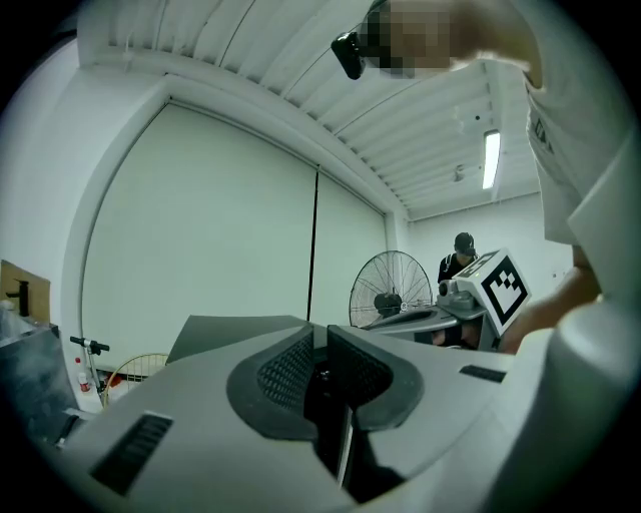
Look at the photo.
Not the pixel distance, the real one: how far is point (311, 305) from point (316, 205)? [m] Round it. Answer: roughly 1.00 m
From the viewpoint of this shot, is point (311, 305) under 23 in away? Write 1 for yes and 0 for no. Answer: 0
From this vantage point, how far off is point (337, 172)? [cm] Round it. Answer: roughly 170 cm
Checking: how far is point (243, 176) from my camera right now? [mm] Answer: roughly 1052 mm
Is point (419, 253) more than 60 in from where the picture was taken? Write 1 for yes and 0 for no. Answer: 1
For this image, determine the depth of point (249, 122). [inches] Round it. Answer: roughly 40 in
